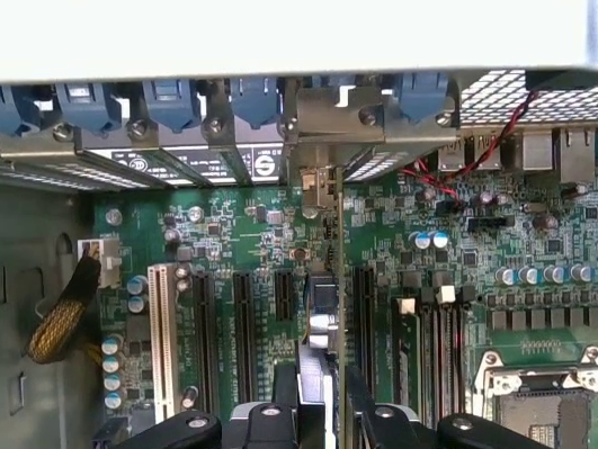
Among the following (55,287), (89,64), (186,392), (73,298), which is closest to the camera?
(89,64)

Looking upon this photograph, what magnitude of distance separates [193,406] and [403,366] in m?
0.11

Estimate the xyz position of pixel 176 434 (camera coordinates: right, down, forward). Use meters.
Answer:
(-0.027, 0.046, 0.093)

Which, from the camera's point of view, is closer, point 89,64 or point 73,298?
point 89,64

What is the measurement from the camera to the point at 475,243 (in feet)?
0.77

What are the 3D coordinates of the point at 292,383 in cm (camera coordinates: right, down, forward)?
(-0.2, 4.7, 13.0)

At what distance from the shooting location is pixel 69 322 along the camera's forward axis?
156mm

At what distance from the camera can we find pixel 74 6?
0.07 m

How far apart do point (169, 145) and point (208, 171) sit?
0.05 m

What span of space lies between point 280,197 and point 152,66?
6.08 inches

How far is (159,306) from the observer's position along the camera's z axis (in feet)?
0.70

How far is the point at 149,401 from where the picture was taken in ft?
0.73

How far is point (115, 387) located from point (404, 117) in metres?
0.19

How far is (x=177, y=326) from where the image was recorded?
0.22 m

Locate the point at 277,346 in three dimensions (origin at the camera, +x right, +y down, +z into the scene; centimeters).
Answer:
(-1.1, 6.3, 22.7)

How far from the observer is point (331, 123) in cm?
12.0

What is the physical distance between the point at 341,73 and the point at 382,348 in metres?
0.18

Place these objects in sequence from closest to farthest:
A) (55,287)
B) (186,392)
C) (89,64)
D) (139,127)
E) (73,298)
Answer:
1. (89,64)
2. (139,127)
3. (73,298)
4. (55,287)
5. (186,392)

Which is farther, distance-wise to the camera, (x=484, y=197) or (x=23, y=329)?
(x=484, y=197)

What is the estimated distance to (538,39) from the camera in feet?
0.26

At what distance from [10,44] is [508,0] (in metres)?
0.09

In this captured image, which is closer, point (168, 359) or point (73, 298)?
point (73, 298)

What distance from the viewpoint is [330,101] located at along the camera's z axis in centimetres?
11.9
